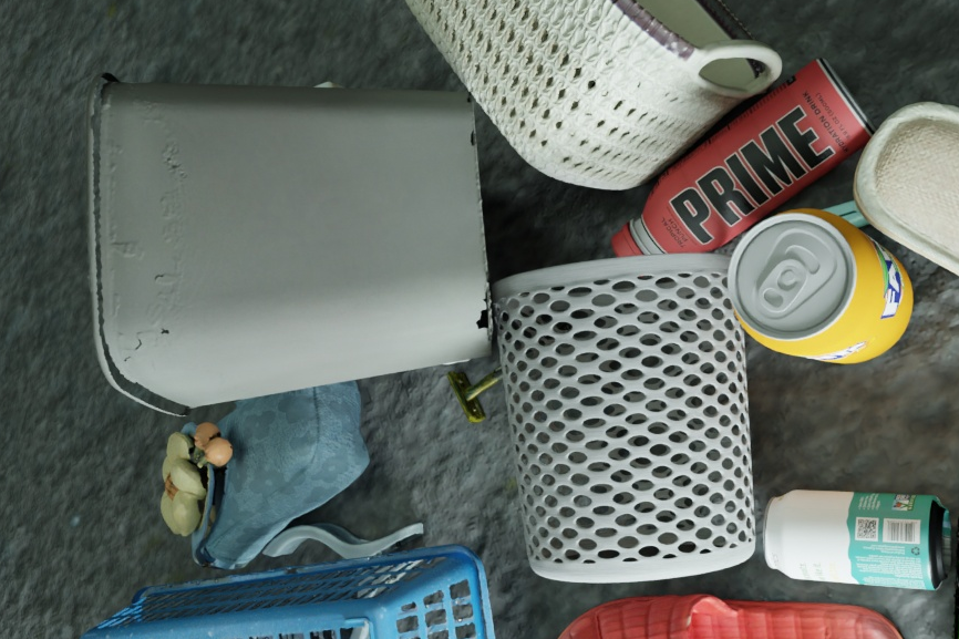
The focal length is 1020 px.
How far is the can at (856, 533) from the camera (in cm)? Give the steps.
Opposite edges: (763, 530), (951, 541)
True size ≈ 11.3 cm
Apparent size = sqrt((951 - 763)^2 + (541 - 530)^2) = 188 px
Depth = focal length * true size / apparent size = 1020 * 11.3 / 188 = 61.3 cm
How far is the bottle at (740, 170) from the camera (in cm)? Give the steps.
Opposite edges: (621, 257), (849, 94)
True size ≈ 18.2 cm
Apparent size = sqrt((849 - 621)^2 + (257 - 94)^2) = 280 px
Depth = focal length * true size / apparent size = 1020 * 18.2 / 280 = 66.3 cm
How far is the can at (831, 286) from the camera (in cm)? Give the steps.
Opposite edges: (727, 286), (912, 286)
True size ≈ 10.7 cm
Apparent size = 912 - 727 = 185 px
Depth = focal length * true size / apparent size = 1020 * 10.7 / 185 = 59.0 cm
